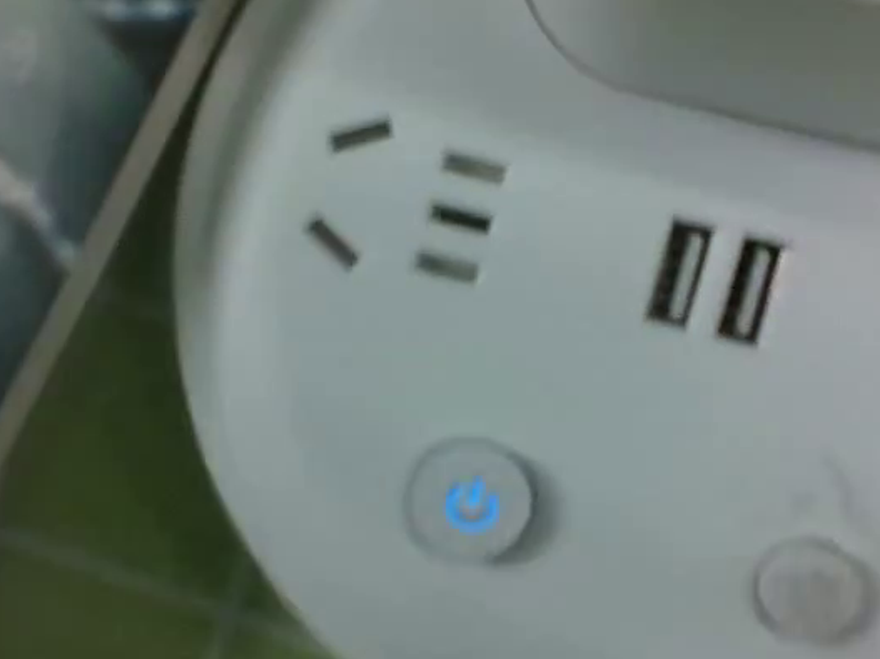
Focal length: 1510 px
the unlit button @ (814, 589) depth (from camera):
190 millimeters.
